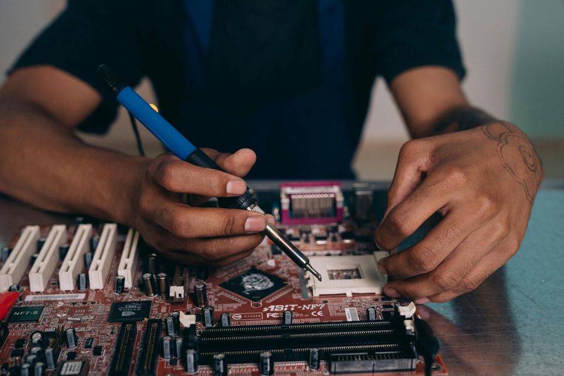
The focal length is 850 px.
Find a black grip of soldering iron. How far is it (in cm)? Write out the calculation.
Position in the image: (221, 201)
Endpoints: (193, 152), (246, 208)
Span in the image = √((246 - 193)² + (208 - 152)²) = 77 px
True span ≈ 5.2 cm
Depth = focal length · true span / span in the image = 850 · 5.2 / 77 = 57.4 cm
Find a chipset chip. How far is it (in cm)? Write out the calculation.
Position in the image: (254, 284)
Endpoints: (219, 285), (285, 284)
Span in the image = √((285 - 219)² + (285 - 284)²) = 66 px
True span ≈ 4.5 cm
Depth = focal length · true span / span in the image = 850 · 4.5 / 66 = 58.0 cm
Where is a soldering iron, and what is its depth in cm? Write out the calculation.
Position in the image: (194, 159)
Endpoints: (98, 68), (320, 277)
Span in the image = √((320 - 98)² + (277 - 68)²) = 305 px
True span ≈ 21.0 cm
Depth = focal length · true span / span in the image = 850 · 21.0 / 305 = 58.5 cm
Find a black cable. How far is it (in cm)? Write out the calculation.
Position in the image: (136, 134)
Endpoints: (130, 112), (143, 156)
Span in the image = √((143 - 130)² + (156 - 112)²) = 46 px
True span ≈ 3.8 cm
Depth = focal length · true span / span in the image = 850 · 3.8 / 46 = 70.2 cm
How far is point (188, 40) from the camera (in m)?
0.867
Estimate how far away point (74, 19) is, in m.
0.841
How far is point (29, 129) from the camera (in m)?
0.730
